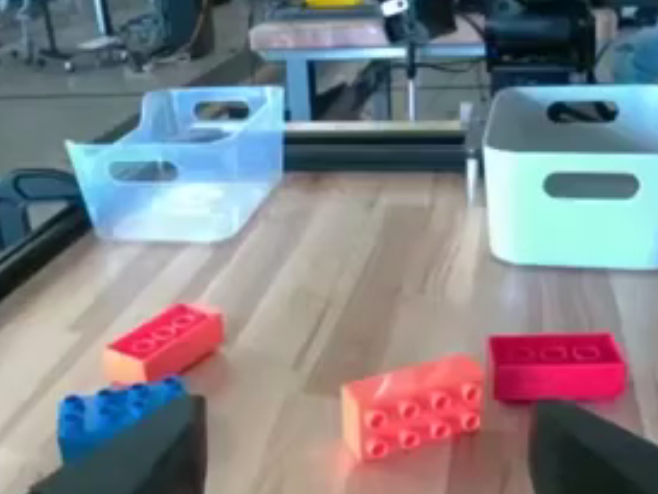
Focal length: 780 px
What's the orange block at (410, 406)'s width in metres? 0.035m
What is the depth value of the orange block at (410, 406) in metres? 0.356m
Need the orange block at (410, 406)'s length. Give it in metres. 0.066m
